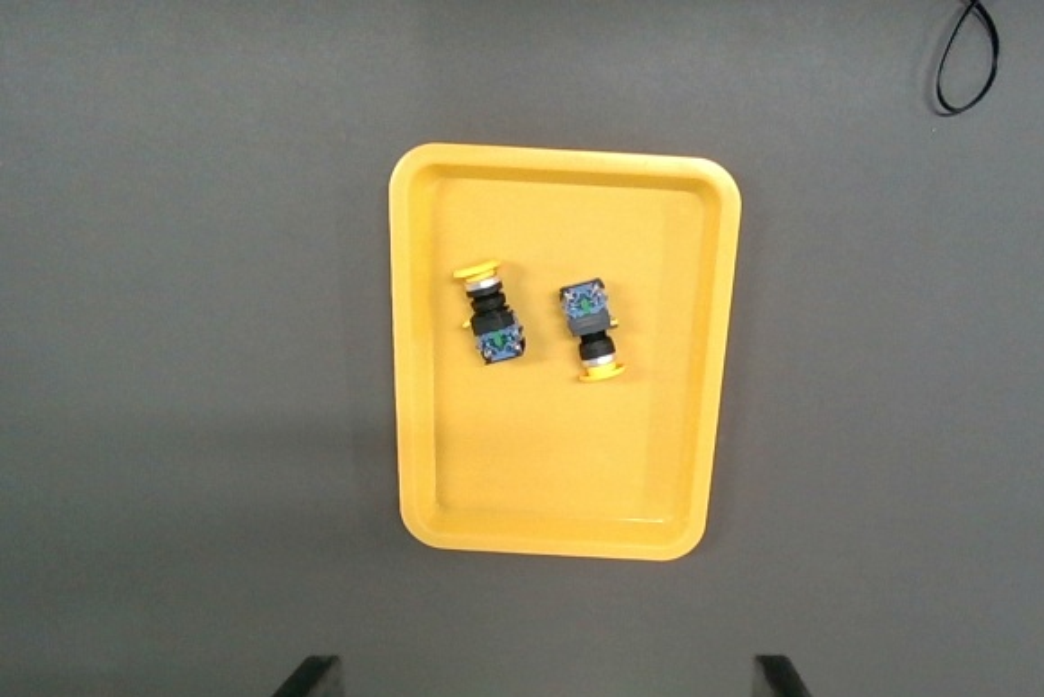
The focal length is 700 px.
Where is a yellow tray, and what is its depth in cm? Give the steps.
Location: (526, 458)
Edge pixels: (545, 552), (567, 152)
Size in pixels = √((567 − 545)² + (552 − 152)²) = 401 px
Actual size ≈ 33.0 cm
Depth = focal length × actual size ÷ size in pixels = 700 × 33.0 ÷ 401 = 57.6 cm
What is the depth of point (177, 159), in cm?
55.0
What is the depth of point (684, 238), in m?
0.56
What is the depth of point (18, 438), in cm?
62.6
